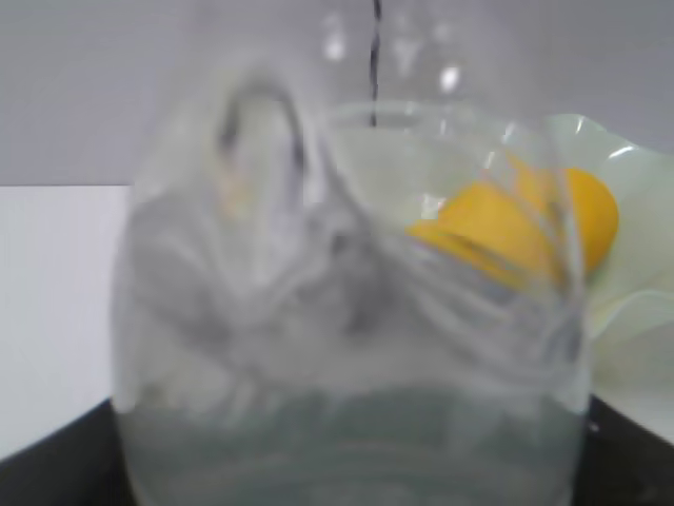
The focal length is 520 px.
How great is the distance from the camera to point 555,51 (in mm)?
331

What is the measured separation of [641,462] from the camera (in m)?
0.07

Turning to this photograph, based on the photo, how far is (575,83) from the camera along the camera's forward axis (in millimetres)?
345

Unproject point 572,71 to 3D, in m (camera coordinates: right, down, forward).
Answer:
(0.151, -0.107, 0.339)

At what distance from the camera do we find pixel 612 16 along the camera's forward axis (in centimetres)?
31.9

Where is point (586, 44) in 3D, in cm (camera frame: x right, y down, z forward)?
(15.5, -12.0, 32.8)

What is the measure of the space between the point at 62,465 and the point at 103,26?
0.28m

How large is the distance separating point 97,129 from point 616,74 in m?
0.34

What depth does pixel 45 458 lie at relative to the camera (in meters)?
0.07

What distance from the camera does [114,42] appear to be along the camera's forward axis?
0.30m

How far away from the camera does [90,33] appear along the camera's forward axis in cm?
29.4

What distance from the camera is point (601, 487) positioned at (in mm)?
70

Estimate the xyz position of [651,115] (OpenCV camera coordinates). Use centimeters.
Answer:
(21.9, -8.4, 36.7)

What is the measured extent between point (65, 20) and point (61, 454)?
0.930 feet

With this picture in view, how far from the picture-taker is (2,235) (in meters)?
0.31
